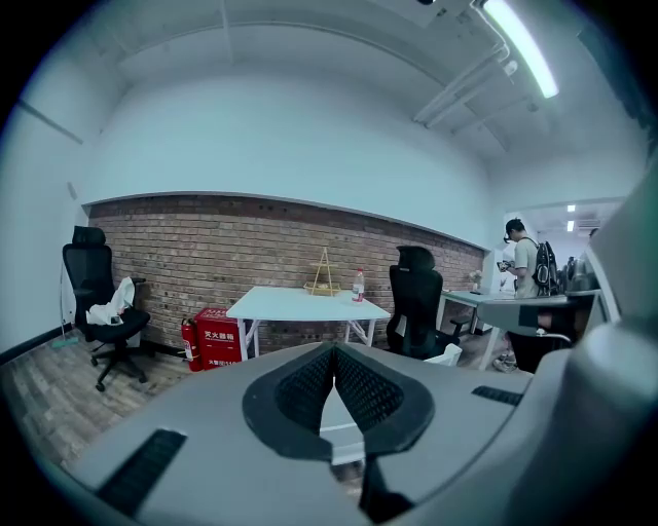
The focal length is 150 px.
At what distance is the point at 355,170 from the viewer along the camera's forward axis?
1.17m

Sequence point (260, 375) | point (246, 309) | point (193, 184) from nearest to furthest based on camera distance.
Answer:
point (260, 375) < point (246, 309) < point (193, 184)

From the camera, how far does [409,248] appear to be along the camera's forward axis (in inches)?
39.57

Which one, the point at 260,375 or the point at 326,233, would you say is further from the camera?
the point at 326,233

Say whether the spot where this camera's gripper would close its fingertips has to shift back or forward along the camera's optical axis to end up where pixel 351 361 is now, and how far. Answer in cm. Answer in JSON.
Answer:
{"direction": "back", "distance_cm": 1.8}

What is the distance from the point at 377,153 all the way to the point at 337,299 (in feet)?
4.36

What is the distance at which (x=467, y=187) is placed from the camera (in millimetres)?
1618

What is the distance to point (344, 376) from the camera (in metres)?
0.10

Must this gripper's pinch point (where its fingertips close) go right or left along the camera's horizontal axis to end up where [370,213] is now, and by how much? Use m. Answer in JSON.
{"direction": "right", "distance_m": 0.324}

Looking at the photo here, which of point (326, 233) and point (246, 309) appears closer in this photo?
point (246, 309)

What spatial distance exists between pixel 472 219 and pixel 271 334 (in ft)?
9.12

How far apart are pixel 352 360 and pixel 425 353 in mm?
1195

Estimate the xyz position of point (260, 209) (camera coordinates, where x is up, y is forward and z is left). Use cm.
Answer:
(44.7, 112.7, 55.2)

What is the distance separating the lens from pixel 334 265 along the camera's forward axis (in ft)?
3.58

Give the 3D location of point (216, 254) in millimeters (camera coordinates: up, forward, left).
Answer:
(88, 1054, 889)

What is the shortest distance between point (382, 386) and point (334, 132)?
5.224ft

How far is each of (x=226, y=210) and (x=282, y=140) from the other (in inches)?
27.67

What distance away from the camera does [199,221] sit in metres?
1.00

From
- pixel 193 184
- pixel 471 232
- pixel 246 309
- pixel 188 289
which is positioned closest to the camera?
pixel 246 309

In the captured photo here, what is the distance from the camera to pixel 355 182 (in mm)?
1181

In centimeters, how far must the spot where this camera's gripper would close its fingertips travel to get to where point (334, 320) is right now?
62.3

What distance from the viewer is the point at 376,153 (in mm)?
1214

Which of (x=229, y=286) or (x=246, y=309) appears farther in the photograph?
(x=229, y=286)

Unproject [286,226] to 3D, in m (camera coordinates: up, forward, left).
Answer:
(0.310, 1.189, 0.352)

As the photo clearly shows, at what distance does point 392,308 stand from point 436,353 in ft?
2.07

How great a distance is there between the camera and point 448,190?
4.913ft

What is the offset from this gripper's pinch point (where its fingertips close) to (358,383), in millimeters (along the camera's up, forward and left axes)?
(-21, -27, -9)
